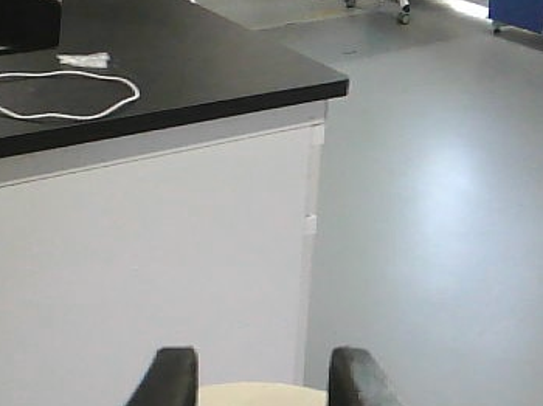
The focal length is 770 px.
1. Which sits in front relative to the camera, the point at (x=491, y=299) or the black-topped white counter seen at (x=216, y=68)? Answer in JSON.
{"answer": "black-topped white counter seen at (x=216, y=68)"}
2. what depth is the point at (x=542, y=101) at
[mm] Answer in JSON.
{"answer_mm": 3435}
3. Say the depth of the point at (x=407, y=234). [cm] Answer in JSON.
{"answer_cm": 232.7}
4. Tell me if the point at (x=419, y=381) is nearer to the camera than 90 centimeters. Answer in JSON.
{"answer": false}
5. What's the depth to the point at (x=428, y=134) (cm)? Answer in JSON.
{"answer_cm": 306.8}
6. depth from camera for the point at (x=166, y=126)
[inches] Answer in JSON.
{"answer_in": 39.3}
